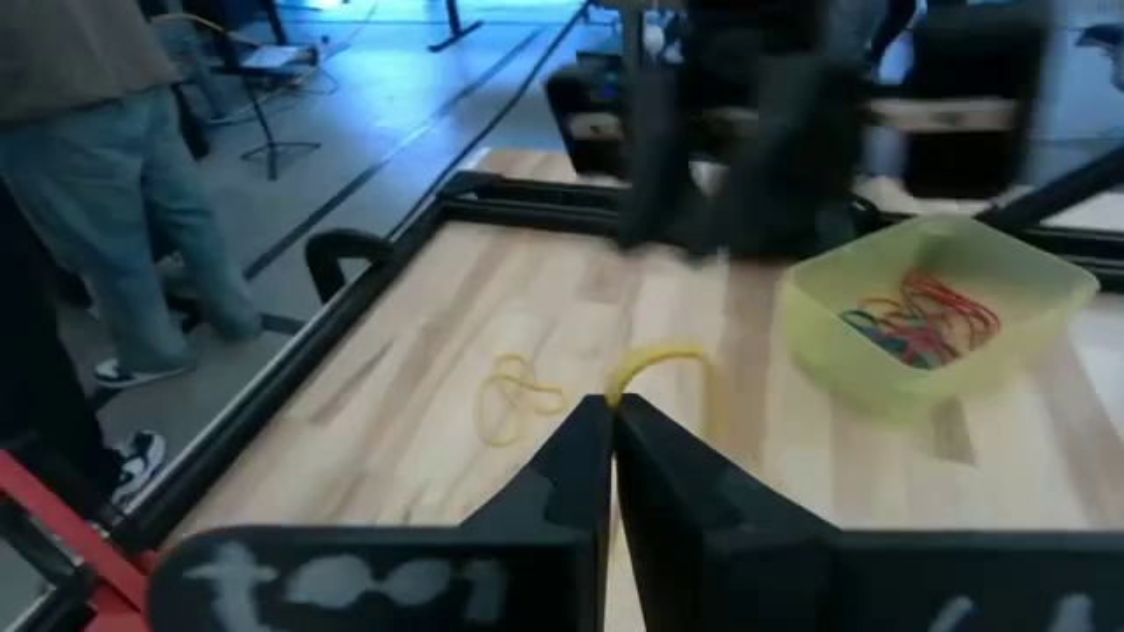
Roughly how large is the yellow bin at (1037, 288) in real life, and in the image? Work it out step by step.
True span ≈ 21.2 cm
Edge pixels: (795, 360), (1062, 261)
Apparent span = sqrt((1062 - 795)^2 + (360 - 261)^2) = 285 px
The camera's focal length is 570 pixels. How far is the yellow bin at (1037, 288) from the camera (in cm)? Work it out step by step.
Distance from the camera = focal length * true span / apparent span = 570 * 21.2 / 285 = 42.4 cm
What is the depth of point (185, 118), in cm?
288.0
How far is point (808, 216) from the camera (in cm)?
20.9
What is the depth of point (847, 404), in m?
0.409
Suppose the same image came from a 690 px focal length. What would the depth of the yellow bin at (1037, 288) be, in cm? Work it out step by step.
Distance from the camera = focal length * true span / apparent span = 690 * 21.2 / 285 = 51.3 cm
